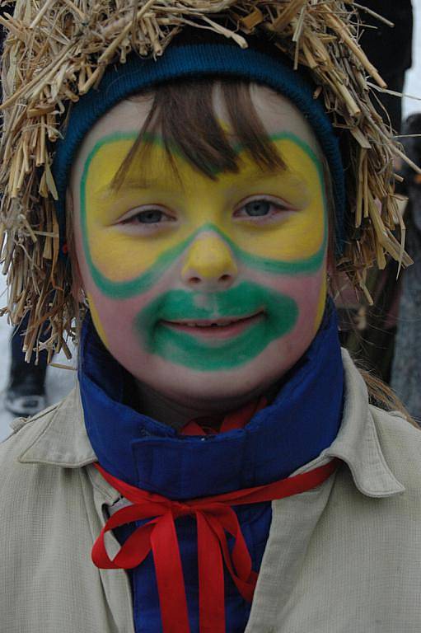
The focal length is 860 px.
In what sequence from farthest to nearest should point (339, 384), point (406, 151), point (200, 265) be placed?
point (406, 151)
point (339, 384)
point (200, 265)

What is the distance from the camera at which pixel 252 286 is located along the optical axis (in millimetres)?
1568

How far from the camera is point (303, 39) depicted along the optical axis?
165 centimetres

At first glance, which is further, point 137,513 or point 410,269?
point 410,269

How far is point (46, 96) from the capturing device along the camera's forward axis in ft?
5.53

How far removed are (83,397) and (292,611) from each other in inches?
23.9

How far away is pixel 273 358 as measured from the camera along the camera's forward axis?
64.5 inches

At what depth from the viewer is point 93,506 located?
1.79 m

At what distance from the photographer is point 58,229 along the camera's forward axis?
183 centimetres

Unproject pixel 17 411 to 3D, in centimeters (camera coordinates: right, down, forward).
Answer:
(-91, 45, 404)

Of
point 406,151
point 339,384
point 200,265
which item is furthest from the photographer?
point 406,151

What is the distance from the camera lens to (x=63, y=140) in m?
1.71

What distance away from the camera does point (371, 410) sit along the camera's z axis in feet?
6.25

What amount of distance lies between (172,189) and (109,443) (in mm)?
529

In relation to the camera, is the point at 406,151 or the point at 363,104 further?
the point at 406,151

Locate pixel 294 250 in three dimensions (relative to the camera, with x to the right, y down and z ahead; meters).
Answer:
(0.16, -0.12, 1.61)

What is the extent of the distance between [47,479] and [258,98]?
0.91 m

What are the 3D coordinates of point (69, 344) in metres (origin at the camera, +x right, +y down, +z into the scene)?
(-0.68, 0.13, 4.11)

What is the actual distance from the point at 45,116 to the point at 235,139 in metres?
0.41

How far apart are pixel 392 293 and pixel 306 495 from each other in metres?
2.11

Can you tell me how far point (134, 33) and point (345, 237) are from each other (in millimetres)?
687

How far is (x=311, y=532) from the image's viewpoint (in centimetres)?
166
